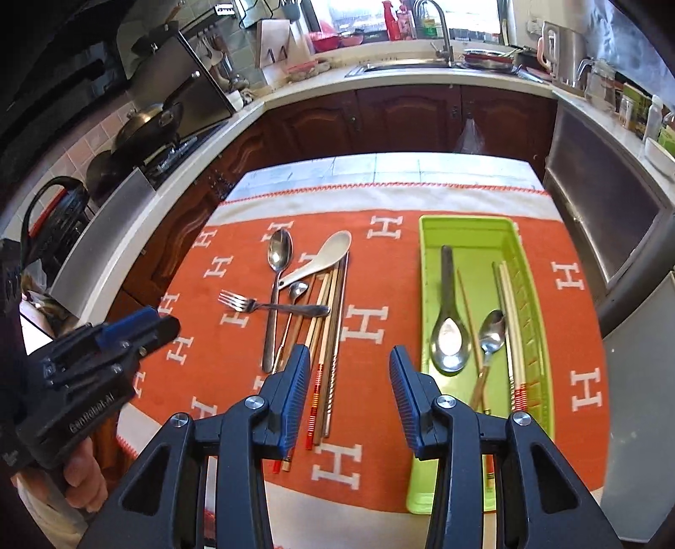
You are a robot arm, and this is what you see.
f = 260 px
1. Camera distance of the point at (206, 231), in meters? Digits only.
0.468
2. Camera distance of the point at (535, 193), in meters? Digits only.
0.341
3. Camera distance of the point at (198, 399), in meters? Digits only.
0.268
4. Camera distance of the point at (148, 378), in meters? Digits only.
0.301
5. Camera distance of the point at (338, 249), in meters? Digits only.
0.324
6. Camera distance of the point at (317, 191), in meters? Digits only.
0.446
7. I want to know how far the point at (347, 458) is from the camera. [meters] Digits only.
0.206
